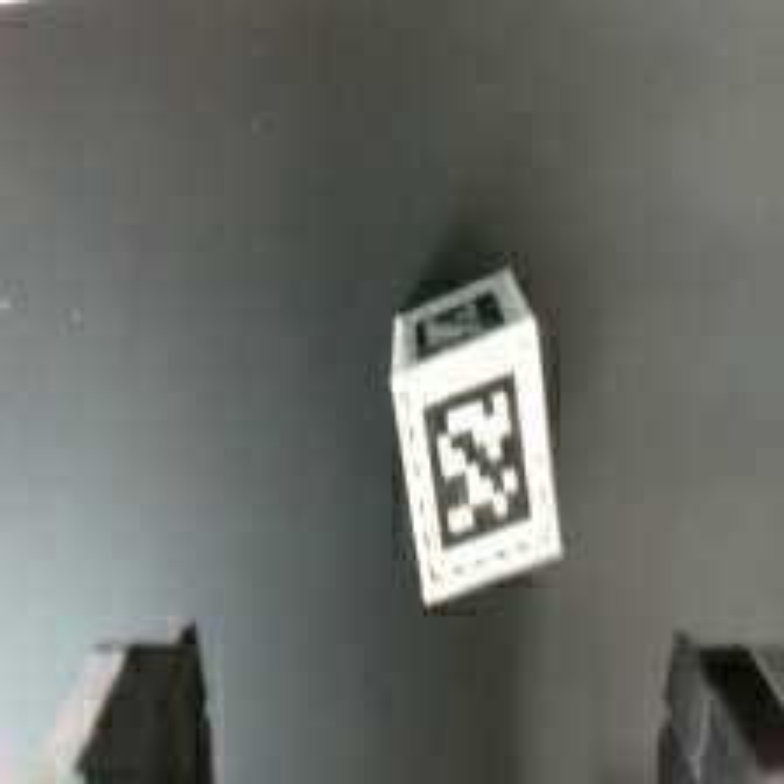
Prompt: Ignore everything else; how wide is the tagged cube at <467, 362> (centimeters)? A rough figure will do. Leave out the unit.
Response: 3

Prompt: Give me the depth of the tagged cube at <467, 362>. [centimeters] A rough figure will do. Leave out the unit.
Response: 11

